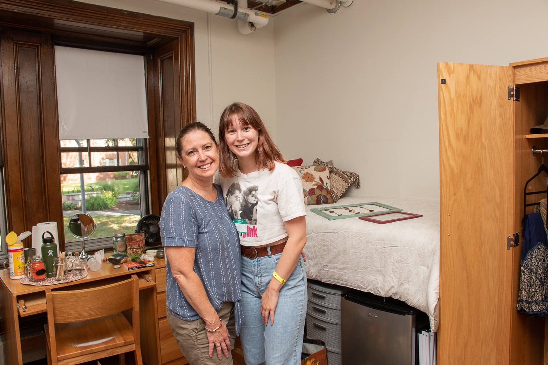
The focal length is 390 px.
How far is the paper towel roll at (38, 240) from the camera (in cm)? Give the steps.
Edges: (41, 222), (41, 255)
Real span ≈ 20.7 cm
Span in the image = 255 - 222 = 33 px
Distance = focal length * real span / span in the image = 390 * 20.7 / 33 = 244.6 cm
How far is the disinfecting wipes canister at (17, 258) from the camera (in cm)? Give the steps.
Edges: (15, 243), (17, 278)
Real span ≈ 21.0 cm
Span in the image = sqrt((17 - 15)^2 + (278 - 243)^2) = 35 px
Distance = focal length * real span / span in the image = 390 * 21.0 / 35 = 234.0 cm
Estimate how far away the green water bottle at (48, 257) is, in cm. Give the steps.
Edges: (49, 231), (49, 277)
Real span ≈ 27.0 cm
Span in the image = 277 - 231 = 46 px
Distance = focal length * real span / span in the image = 390 * 27.0 / 46 = 228.9 cm
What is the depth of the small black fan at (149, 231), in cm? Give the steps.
Edges: (149, 214), (149, 246)
Real span ≈ 25.2 cm
Span in the image = 246 - 214 = 32 px
Distance = focal length * real span / span in the image = 390 * 25.2 / 32 = 307.1 cm
